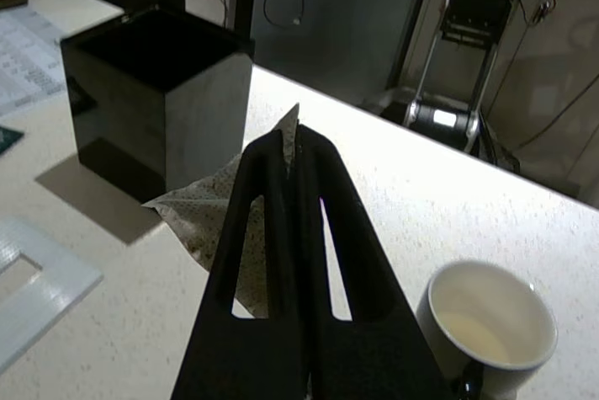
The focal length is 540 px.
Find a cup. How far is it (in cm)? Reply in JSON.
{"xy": [491, 326], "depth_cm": 40.4}
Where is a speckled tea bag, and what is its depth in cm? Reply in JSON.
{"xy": [200, 216], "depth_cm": 13.2}
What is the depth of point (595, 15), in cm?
126.3
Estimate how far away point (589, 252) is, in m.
0.555
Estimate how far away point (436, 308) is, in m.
0.401
